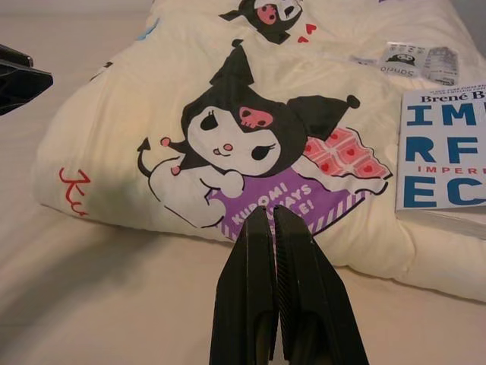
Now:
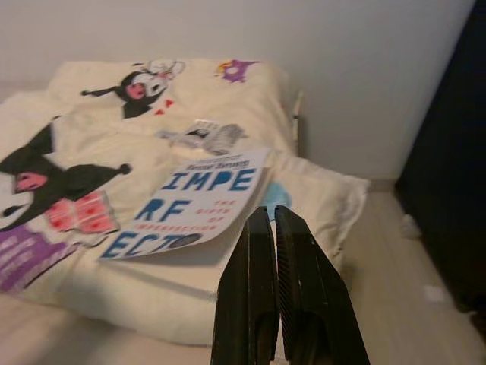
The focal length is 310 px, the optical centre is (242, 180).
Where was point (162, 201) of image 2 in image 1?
[428, 139]
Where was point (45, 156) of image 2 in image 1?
[250, 87]
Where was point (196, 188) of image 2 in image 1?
[467, 123]
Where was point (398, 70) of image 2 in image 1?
out of view
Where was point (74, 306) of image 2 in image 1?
[358, 261]
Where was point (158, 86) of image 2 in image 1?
[292, 8]
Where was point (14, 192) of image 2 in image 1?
[243, 130]
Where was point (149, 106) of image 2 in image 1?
[287, 32]
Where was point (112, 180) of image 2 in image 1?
[346, 115]
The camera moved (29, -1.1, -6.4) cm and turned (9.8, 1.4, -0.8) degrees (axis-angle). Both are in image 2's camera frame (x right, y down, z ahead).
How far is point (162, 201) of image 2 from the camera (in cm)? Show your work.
Match in image 1: (428, 139)
Lens distortion: small
With the camera's turn undone = (428, 139) rotated by (-9.8, -1.4, 0.8) degrees = (417, 195)
Parallax in x = 417 - 162 = 255 px
Pixels from centre = 417 - 242 = 175 px
Depth = (focal length * move right - pixels from centre * move ahead) / parallax = (310 * 29 - 175 * (-6.4)) / 255 = (8990 - (-1120)) / 255 = 10110 / 255 = 39.6 cm
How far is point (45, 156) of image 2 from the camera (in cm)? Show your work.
Match in image 1: (250, 87)
Lens distortion: small
With the camera's turn undone = (250, 87) rotated by (-9.8, -1.4, 0.8) degrees = (243, 143)
Parallax in x = 243 - 45 = 198 px
Pixels from centre = 243 - 242 = 1 px
Depth = (focal length * move right - pixels from centre * move ahead) / parallax = (310 * 29 - 1 * (-6.4)) / 198 = (8990 - (-6.4)) / 198 = 8996.4 / 198 = 45.4 cm
